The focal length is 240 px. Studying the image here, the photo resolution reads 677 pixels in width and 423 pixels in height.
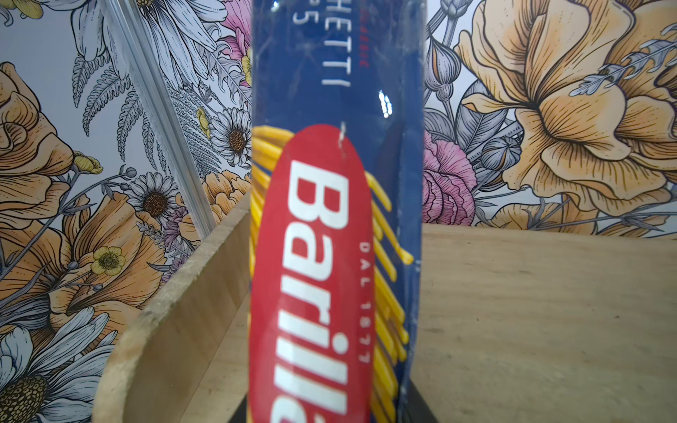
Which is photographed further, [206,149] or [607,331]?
[206,149]

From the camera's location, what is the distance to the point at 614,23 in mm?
260

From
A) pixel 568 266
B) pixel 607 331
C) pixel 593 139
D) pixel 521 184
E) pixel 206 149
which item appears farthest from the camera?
pixel 206 149

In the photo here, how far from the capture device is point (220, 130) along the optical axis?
0.523 m

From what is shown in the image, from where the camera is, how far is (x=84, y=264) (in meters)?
0.456

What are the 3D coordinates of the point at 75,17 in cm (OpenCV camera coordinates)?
(-42.1, -32.0, 39.1)

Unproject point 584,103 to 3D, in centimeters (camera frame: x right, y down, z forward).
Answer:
(31.9, -14.3, 29.9)

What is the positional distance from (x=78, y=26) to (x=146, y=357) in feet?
1.895

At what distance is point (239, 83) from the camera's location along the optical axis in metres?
0.451

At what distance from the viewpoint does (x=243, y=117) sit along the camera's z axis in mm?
487

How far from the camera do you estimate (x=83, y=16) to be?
0.398 meters

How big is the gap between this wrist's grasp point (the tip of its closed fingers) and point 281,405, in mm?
48

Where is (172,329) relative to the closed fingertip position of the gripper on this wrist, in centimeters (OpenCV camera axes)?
(-7.6, -0.3, 2.0)

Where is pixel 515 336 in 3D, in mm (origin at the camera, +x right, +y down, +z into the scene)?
(116, 66, 149)

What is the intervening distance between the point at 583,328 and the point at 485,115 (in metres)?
0.289

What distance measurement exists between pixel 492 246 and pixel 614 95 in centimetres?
26.7

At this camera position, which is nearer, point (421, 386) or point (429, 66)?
point (421, 386)

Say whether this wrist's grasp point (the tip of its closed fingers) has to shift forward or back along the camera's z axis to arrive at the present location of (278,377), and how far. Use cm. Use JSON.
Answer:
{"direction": "back", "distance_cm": 4.3}

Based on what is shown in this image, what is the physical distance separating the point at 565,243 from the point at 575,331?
3.72 inches

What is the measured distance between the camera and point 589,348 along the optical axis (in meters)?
0.142

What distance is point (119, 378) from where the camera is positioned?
96mm

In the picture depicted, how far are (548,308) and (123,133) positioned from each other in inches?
27.24

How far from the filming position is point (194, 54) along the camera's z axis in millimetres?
451

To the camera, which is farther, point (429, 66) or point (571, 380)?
point (429, 66)

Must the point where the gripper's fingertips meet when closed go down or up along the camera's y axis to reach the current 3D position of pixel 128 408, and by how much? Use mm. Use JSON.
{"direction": "down", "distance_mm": 19}

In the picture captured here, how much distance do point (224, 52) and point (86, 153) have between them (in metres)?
0.304

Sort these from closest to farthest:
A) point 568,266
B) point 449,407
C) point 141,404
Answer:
1. point 141,404
2. point 449,407
3. point 568,266
